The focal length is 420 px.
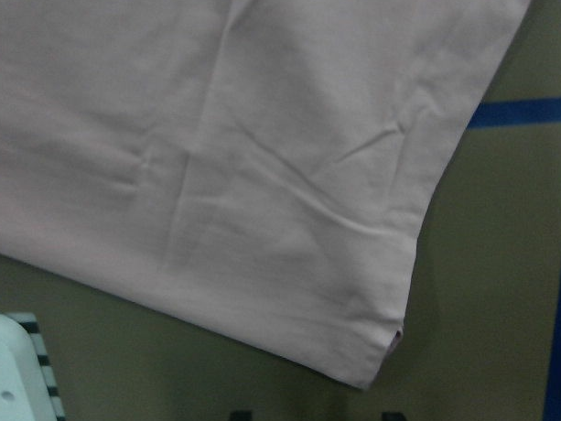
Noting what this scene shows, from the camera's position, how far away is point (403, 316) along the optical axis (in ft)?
0.62

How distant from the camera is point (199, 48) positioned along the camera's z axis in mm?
168

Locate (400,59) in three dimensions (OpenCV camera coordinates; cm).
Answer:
(4.7, -5.9, 16.6)

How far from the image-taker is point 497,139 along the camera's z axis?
173 mm

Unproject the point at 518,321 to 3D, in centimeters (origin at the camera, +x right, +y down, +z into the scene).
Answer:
(10.9, 5.1, 19.5)

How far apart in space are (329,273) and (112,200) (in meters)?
0.10

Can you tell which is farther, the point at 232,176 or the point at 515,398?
the point at 515,398

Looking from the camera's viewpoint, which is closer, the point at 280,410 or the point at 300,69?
the point at 300,69

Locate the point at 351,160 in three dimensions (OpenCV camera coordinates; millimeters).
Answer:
(29, -21, 174)

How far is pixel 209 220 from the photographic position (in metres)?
0.18

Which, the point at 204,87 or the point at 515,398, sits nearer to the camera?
the point at 204,87

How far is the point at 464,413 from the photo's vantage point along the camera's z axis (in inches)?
8.18

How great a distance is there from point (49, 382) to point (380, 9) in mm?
232

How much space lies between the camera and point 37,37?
6.68 inches

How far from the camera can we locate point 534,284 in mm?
190

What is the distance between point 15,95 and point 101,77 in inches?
1.51

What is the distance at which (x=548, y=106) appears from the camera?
16.8 cm

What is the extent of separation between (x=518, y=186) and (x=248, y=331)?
134 millimetres

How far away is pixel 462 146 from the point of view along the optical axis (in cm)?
17.4

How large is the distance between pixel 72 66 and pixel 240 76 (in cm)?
6.9

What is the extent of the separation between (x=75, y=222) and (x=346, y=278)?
123 millimetres
